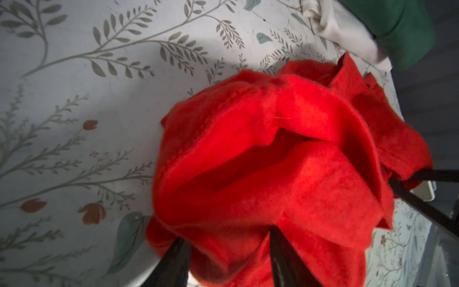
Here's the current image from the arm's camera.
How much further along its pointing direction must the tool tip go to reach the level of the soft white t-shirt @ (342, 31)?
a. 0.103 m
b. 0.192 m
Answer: b.
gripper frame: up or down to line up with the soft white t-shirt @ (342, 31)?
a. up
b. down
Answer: a.
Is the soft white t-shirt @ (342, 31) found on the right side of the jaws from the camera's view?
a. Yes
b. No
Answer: a.
